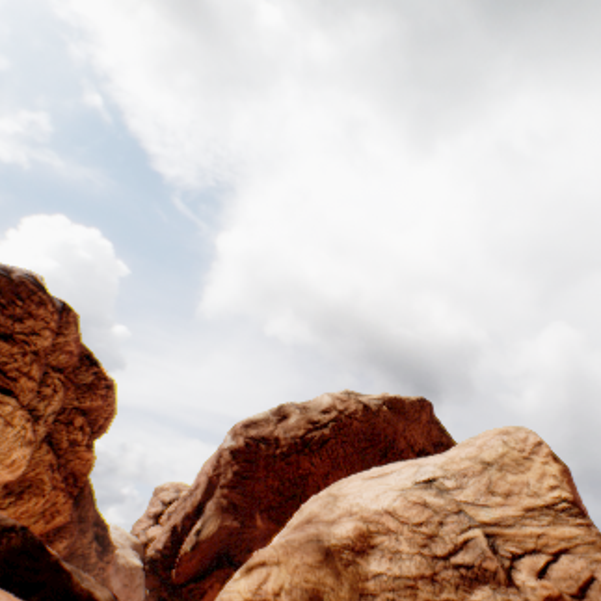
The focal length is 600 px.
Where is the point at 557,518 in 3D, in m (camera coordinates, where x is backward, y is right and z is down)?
(-30.81, 14.41, 12.27)

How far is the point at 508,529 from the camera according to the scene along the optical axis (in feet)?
97.1

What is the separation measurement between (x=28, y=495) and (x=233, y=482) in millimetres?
21569

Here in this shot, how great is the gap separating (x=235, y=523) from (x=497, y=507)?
23746 mm

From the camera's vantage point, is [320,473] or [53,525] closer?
[53,525]

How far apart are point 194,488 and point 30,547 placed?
49.8 m

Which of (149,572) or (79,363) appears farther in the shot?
(149,572)

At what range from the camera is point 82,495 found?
37.7 metres

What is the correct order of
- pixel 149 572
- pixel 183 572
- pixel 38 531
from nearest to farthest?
pixel 38 531
pixel 183 572
pixel 149 572

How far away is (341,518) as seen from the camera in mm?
30688

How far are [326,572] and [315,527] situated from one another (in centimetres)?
395

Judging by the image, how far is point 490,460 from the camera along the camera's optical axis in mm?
35239

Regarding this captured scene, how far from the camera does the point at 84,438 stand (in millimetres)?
32884

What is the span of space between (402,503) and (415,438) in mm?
28263

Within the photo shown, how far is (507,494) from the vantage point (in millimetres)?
32584

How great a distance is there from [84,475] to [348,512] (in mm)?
14603

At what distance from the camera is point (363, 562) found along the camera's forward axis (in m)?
27.3

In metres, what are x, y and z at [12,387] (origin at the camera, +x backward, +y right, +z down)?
(-28.10, -12.25, 4.01)

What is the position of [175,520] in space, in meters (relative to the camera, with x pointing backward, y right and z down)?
(-52.50, -10.23, 19.18)

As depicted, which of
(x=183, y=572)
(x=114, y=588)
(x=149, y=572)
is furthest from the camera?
(x=149, y=572)

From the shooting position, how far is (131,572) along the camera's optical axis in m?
45.9

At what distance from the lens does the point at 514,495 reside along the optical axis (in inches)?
1277
